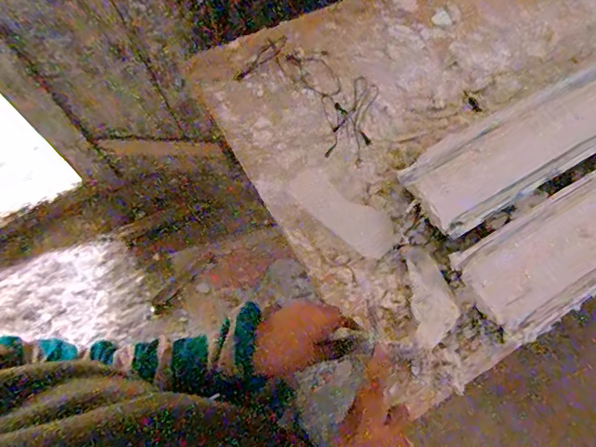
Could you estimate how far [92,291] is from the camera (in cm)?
137.8

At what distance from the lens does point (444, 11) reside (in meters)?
0.741

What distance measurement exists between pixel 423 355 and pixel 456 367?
3.9cm

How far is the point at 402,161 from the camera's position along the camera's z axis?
0.618 metres

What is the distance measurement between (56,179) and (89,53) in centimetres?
58.6

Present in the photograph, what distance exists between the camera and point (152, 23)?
36.29 inches

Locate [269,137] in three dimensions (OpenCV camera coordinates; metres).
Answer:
(-0.038, -0.120, 0.641)

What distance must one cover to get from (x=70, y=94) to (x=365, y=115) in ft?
2.622

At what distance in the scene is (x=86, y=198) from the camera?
55.86 inches

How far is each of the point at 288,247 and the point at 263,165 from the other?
12.0 cm

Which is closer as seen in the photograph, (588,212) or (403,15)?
(588,212)

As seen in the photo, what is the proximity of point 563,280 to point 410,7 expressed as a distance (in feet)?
1.631

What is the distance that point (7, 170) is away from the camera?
1.517m

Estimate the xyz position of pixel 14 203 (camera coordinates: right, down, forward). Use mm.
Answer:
(-854, -59, 1436)

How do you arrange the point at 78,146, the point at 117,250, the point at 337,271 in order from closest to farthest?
the point at 337,271, the point at 78,146, the point at 117,250

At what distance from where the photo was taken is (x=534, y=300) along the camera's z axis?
505 mm

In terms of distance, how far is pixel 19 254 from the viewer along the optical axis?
4.643 feet

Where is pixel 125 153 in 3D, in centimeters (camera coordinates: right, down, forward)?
(-49.2, -20.2, 134.1)

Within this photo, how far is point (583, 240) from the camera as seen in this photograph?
0.523 meters

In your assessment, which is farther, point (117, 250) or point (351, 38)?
point (117, 250)

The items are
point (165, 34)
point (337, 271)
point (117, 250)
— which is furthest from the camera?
point (117, 250)

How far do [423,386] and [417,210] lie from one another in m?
0.206

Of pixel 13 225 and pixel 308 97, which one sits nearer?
pixel 308 97
